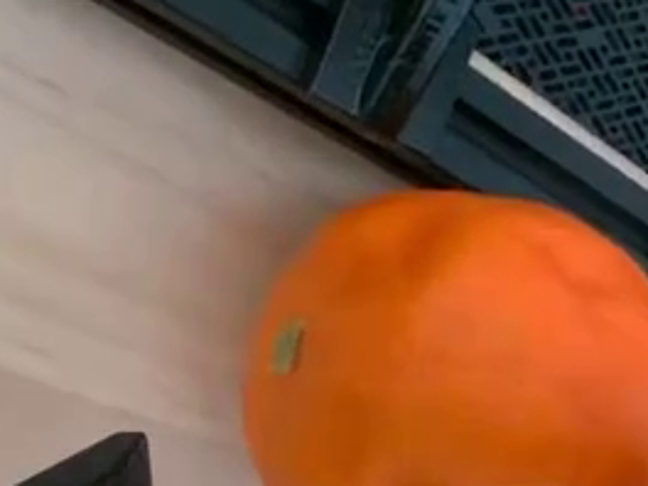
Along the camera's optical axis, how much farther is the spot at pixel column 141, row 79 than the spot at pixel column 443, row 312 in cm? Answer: 3.2cm
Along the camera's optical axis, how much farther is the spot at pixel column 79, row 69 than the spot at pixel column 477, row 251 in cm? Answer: 2.2cm
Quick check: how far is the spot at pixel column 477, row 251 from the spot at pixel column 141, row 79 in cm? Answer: 6.7cm
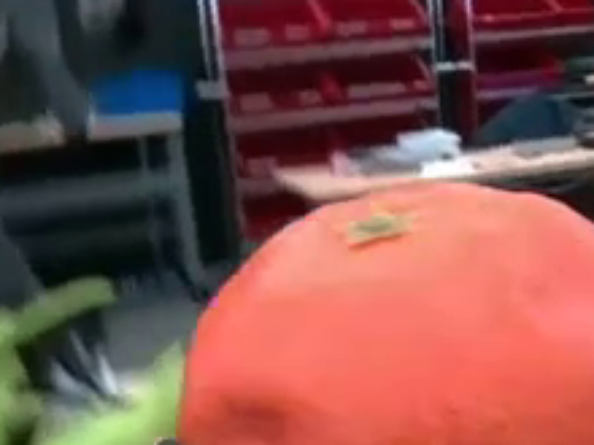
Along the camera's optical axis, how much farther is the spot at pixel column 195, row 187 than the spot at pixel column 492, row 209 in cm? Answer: 381.8cm
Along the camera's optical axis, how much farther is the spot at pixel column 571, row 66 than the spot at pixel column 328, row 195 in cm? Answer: 181.6cm
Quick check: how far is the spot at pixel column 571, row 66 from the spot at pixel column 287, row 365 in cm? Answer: 457.3cm
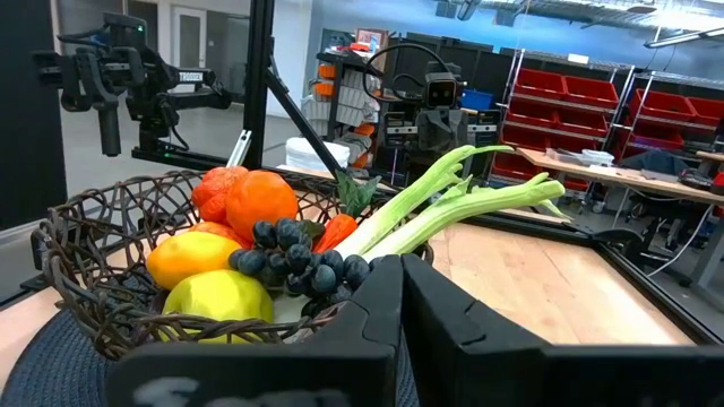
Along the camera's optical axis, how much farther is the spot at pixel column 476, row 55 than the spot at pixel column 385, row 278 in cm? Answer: 360.6cm
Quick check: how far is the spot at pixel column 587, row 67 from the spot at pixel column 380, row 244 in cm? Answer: 422.1cm
